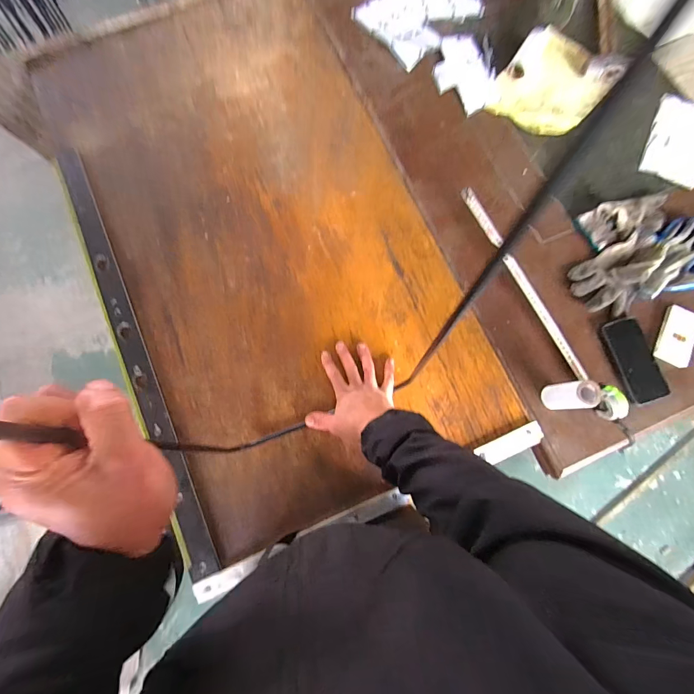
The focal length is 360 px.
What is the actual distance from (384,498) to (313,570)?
0.959 feet

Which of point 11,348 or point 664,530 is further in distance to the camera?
point 11,348

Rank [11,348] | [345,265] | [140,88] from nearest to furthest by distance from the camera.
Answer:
1. [345,265]
2. [140,88]
3. [11,348]

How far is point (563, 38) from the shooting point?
81.2 cm

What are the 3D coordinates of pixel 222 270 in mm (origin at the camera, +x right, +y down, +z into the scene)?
(-244, -150, 700)

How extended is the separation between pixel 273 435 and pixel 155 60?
870 mm

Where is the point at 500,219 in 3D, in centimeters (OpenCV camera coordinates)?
(30.3, -25.2, 70.6)

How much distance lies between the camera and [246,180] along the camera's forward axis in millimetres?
745

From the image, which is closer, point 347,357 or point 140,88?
point 347,357

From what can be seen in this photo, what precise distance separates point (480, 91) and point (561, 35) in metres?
0.24

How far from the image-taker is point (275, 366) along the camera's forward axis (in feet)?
2.18

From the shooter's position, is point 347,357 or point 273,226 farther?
point 273,226

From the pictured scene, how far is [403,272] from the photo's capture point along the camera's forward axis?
70.4 cm

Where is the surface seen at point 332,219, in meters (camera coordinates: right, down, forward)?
(-0.030, -0.259, 0.728)

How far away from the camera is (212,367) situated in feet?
2.15

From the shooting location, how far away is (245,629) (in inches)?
11.32

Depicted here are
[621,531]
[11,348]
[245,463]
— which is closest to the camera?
[245,463]

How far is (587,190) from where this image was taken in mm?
714

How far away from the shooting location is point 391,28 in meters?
0.82

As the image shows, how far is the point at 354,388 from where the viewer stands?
624 mm

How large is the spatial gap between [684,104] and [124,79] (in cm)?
122.9

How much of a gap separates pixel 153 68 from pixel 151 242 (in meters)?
0.43

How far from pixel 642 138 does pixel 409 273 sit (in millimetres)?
617
